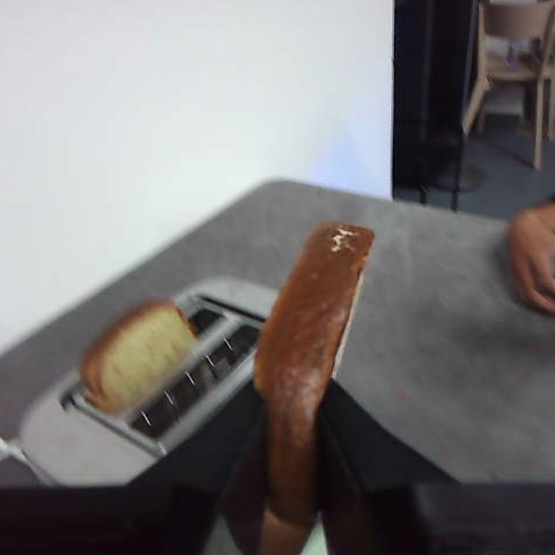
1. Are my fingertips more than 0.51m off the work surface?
no
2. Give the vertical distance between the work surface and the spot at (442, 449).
Its height is 0.000m.
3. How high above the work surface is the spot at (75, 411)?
It's 0.181m up.
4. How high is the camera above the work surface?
The camera is at 0.487m.
